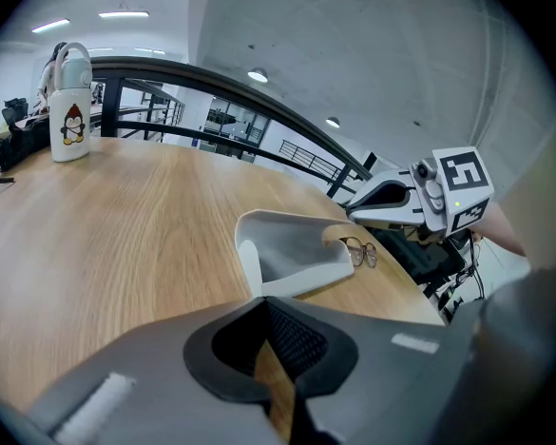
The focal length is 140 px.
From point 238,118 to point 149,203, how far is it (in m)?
6.373

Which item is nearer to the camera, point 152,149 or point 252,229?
point 252,229

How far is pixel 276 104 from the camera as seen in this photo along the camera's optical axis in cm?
51.0

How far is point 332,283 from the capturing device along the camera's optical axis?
0.174m

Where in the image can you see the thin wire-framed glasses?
[361, 252]

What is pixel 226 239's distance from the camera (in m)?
0.154

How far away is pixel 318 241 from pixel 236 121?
20.903ft

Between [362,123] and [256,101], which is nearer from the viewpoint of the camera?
[256,101]

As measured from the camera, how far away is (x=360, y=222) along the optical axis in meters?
0.188

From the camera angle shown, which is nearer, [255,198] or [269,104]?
[255,198]

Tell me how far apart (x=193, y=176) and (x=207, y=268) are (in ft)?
0.641

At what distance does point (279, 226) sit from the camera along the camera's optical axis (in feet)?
0.600

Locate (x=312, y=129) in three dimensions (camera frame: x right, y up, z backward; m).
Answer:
(0.184, 0.477, -0.665)

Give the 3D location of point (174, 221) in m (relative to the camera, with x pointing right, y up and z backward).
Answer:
(-0.114, 0.002, -0.135)

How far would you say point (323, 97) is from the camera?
3.905 metres

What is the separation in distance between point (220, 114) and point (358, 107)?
4834 mm

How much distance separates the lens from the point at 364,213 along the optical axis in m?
0.184

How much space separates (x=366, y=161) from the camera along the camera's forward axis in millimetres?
4795
